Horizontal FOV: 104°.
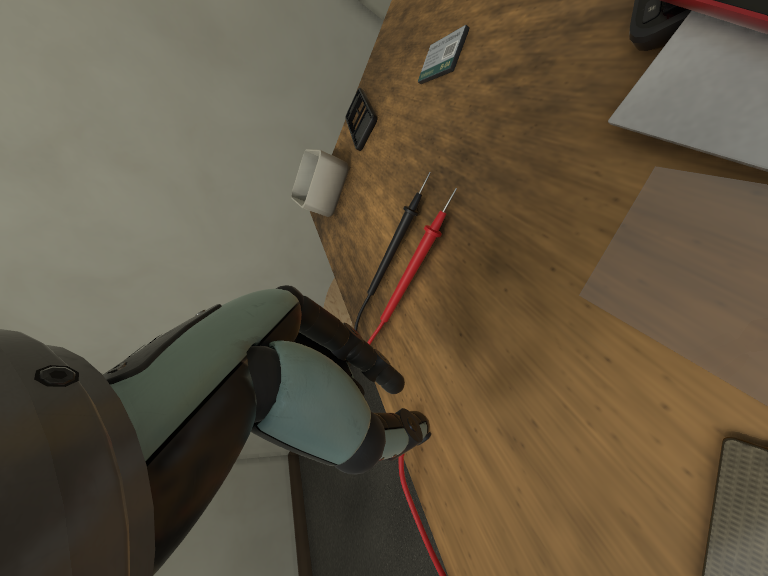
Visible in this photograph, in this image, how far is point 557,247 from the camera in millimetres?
147

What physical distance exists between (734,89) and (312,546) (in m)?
2.44

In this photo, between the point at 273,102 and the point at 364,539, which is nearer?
the point at 273,102

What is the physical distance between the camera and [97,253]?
1070 millimetres

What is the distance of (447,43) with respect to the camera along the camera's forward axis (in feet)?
0.85

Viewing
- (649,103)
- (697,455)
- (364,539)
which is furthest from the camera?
(364,539)

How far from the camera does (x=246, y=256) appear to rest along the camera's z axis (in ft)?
4.13

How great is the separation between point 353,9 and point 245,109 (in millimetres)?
455

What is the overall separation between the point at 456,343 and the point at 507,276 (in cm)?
5.2

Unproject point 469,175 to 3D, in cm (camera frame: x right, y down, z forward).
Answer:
(6.0, -7.9, 21.0)

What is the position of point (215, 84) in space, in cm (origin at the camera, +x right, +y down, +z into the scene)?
(-51.5, -62.2, 91.5)

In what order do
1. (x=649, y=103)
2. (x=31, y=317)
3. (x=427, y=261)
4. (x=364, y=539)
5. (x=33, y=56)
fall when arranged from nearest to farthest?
(x=649, y=103)
(x=427, y=261)
(x=33, y=56)
(x=31, y=317)
(x=364, y=539)

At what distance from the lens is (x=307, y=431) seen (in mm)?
75

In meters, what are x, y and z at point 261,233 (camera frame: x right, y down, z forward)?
(-0.501, -0.223, 1.224)

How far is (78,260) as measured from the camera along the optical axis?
3.485ft

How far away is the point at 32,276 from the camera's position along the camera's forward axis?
1.04 meters

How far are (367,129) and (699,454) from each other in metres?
0.39

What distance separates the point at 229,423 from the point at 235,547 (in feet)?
7.66

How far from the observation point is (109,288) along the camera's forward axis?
1.15 metres

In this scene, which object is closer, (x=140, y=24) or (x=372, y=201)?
(x=372, y=201)

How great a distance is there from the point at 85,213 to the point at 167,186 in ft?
0.89

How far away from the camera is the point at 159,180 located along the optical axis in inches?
39.63

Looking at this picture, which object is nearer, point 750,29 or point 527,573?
point 750,29
